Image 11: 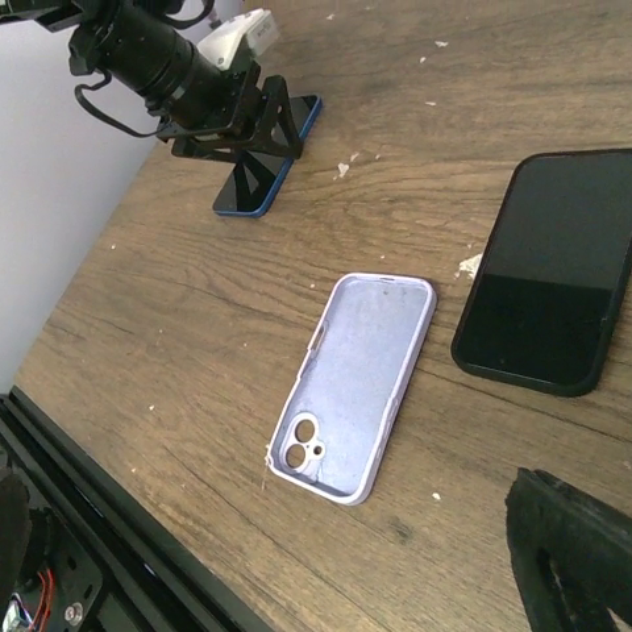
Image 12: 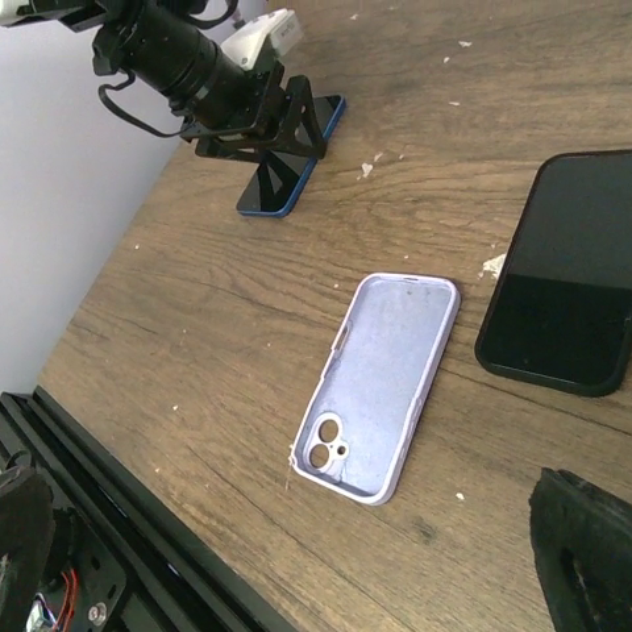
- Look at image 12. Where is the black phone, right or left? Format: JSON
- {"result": "right"}
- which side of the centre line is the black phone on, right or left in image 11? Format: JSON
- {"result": "right"}
